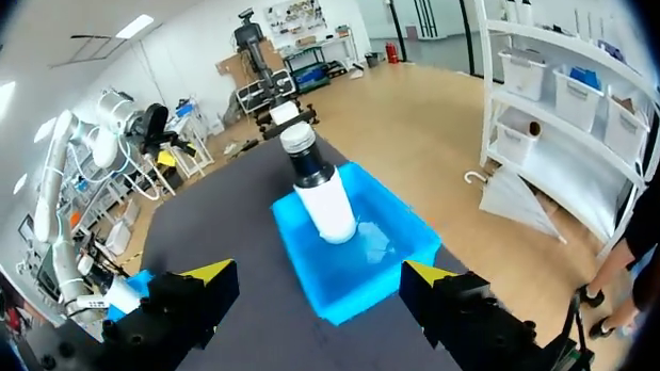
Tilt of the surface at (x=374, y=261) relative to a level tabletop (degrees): 2°
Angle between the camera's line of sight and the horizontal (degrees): 39°
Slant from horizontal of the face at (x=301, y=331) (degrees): 0°
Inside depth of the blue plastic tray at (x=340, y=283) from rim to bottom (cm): 7.4 cm
